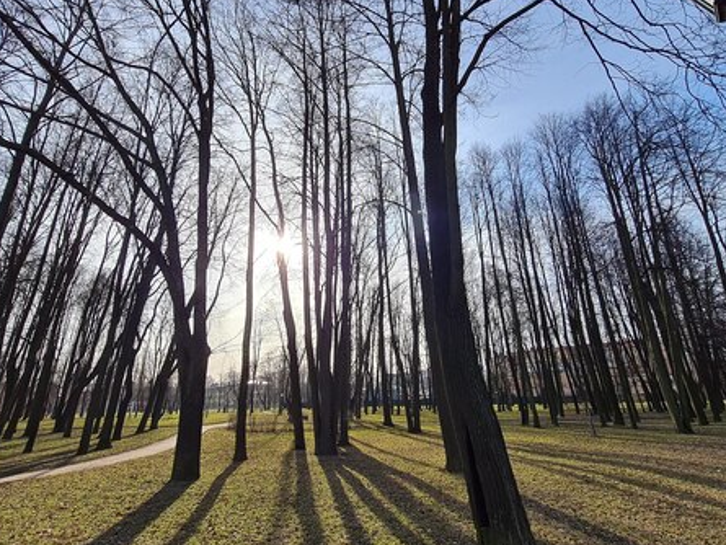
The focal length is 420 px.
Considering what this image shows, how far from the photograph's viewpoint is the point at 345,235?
13494mm

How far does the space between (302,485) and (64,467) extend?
22.4 ft

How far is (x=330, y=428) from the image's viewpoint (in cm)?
1205

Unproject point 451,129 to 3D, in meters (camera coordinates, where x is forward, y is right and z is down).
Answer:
(4.59, 0.98, -1.62)

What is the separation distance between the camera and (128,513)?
242 inches

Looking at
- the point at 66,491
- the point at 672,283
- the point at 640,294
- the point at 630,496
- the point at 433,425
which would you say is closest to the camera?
the point at 630,496

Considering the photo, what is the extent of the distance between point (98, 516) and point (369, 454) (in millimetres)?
7443

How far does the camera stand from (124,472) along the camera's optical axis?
963 cm

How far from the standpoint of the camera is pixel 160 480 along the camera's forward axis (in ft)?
28.0

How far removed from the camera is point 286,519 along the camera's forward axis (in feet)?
18.7

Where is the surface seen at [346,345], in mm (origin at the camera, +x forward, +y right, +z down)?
(15194, -607, 2461)

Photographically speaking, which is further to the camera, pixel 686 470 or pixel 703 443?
pixel 703 443

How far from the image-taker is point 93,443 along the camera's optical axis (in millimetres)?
17182

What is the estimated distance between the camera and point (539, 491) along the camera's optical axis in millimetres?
6642

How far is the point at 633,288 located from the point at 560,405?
1668 cm

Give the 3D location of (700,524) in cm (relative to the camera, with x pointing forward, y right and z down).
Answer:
(502, 373, 275)

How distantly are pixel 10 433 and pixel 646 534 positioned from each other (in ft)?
79.1

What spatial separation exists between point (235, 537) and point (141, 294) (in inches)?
461

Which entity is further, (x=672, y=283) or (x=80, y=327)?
(x=672, y=283)

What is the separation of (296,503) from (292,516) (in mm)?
739

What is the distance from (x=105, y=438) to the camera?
49.5 feet

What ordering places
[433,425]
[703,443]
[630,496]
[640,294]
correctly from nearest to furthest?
[630,496] → [703,443] → [640,294] → [433,425]

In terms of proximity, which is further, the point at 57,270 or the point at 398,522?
the point at 57,270
